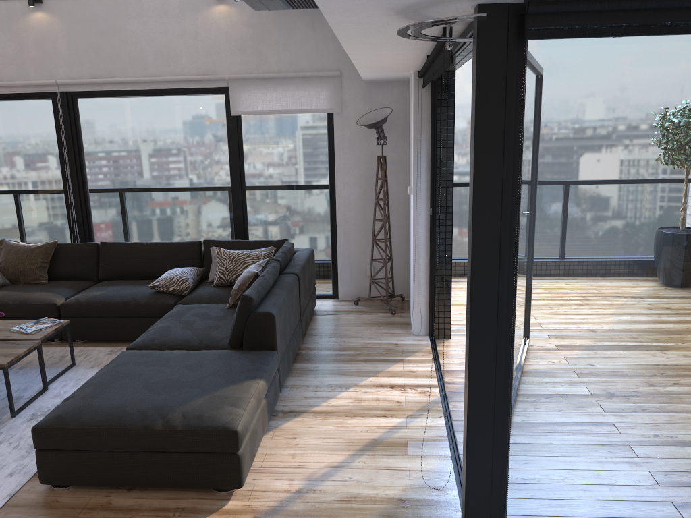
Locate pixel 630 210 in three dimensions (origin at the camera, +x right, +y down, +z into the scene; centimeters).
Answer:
(98, -20, 205)

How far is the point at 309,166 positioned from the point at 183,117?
1.27 m

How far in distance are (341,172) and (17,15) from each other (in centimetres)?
329

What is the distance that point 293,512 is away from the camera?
106 inches

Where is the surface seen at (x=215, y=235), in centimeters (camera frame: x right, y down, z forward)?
(-129, -32, 593)

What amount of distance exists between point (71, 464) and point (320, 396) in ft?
4.94

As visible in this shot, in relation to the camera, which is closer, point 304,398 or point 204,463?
point 204,463

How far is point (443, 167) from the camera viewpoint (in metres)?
4.56

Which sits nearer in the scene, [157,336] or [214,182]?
[157,336]

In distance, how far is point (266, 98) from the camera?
549cm

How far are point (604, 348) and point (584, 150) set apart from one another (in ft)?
2.37

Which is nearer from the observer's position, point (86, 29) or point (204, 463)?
point (204, 463)

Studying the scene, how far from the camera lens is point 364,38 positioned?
8.58 ft

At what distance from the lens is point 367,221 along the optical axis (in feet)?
18.7

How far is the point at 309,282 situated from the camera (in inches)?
203

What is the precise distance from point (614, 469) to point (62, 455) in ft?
7.97

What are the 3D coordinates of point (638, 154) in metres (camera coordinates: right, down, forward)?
(0.98, -0.38, 2.01)

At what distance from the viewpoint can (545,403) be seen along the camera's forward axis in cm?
224

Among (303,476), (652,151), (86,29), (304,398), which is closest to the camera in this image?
(652,151)

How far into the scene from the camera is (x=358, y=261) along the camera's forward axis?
5799 millimetres

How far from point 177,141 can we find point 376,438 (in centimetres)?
370

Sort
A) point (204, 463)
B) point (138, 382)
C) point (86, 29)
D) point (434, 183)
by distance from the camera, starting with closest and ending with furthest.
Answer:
point (204, 463) → point (138, 382) → point (434, 183) → point (86, 29)

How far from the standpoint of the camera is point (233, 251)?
200 inches
